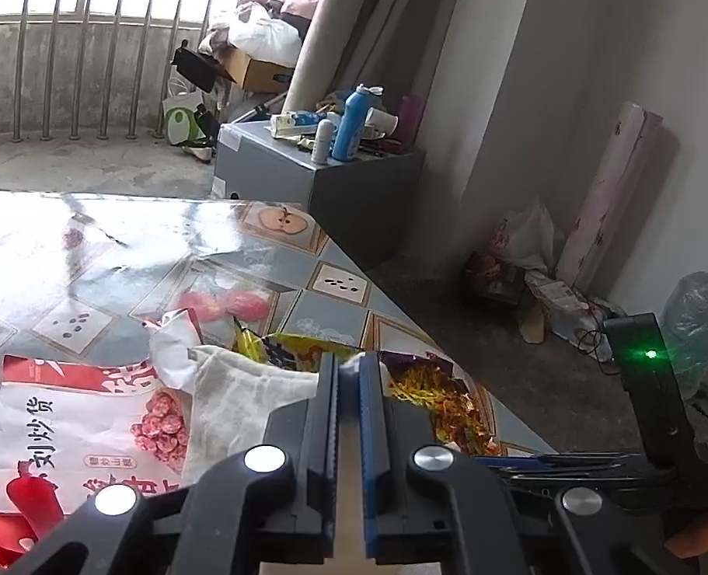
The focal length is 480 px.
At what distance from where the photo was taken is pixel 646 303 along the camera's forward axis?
5.354 ft

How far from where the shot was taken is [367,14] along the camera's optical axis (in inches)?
54.69

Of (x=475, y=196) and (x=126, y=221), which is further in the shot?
(x=475, y=196)

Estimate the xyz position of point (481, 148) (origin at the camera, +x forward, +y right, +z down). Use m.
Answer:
(1.459, 0.413, -0.443)

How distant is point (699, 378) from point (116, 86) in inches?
108.52

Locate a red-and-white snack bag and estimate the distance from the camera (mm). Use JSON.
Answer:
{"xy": [77, 425], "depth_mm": 276}

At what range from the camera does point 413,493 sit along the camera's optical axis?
0.080 meters

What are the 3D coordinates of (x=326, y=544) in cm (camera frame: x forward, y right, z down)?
(7.1, -0.4, 4.3)

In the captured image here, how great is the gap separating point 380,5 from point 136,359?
142.8 centimetres

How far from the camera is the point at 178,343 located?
254 mm

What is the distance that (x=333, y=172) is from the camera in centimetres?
113.8

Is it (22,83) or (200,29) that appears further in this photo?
(200,29)

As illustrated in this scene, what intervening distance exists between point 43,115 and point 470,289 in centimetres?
204.1

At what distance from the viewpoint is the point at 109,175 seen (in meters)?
1.726

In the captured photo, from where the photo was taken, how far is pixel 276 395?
15.9 cm

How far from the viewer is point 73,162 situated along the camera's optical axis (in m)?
1.742

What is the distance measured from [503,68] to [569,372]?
0.962 m

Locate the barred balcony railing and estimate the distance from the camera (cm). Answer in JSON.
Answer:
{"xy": [38, 29], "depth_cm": 155.7}

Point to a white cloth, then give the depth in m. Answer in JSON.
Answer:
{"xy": [240, 402], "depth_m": 0.165}

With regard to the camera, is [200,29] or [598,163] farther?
[200,29]
